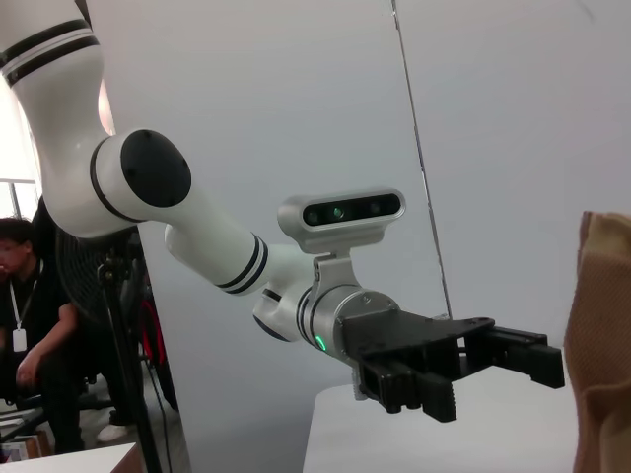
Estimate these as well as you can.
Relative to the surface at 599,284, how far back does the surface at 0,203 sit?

by 4005 mm

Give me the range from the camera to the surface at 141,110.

Its depth is about 803 mm.

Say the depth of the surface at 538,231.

It's 807 mm away.

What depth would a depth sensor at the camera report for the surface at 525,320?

824 mm, roughly.

